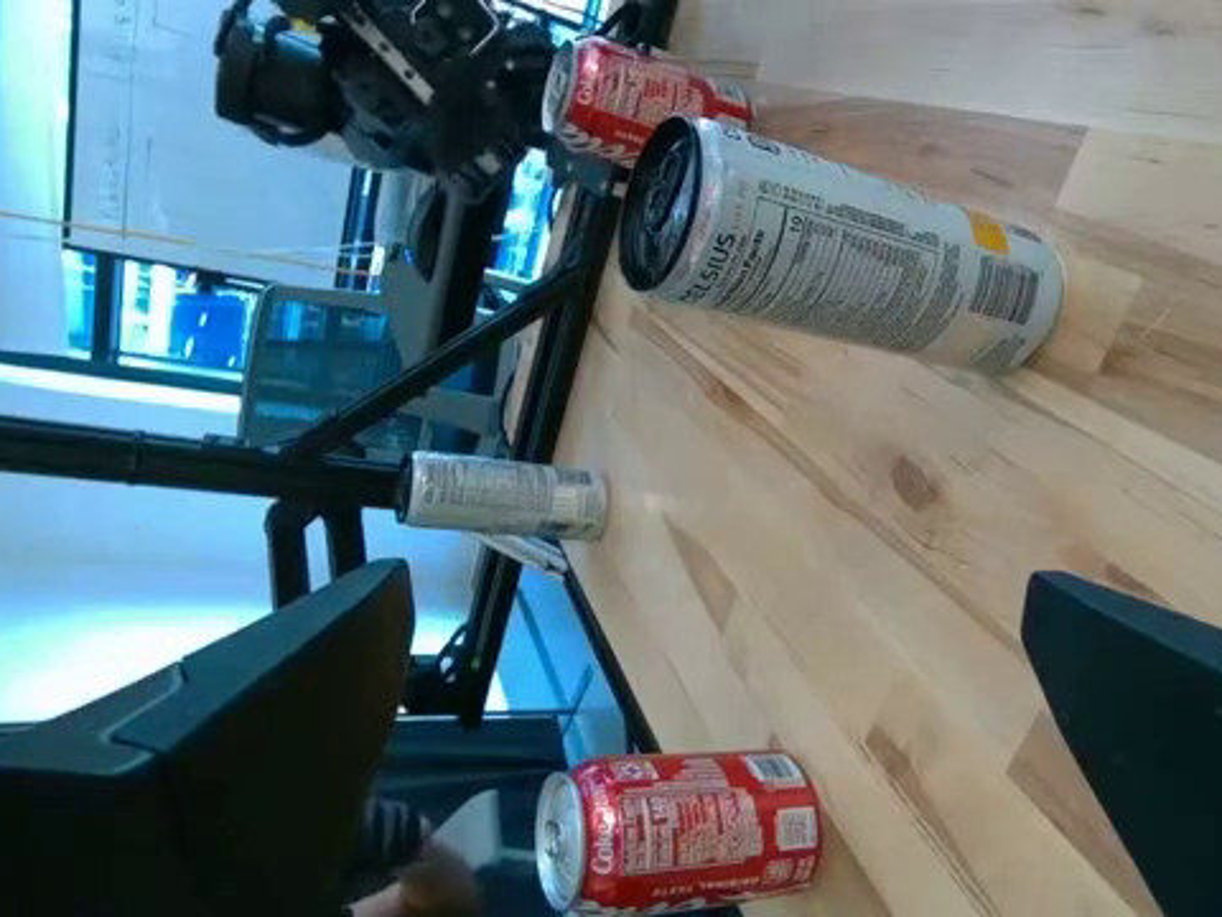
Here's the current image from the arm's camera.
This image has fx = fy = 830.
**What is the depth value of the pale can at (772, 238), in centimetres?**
Maybe 24.9 cm.

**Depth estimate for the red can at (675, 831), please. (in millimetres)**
About 348 mm from the camera.

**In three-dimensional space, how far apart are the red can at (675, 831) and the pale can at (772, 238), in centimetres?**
Around 24.7 cm.

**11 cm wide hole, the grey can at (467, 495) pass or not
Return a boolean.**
true

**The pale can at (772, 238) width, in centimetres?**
Best guess: 5.4 cm.

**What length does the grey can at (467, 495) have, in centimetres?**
That's around 16.4 cm.

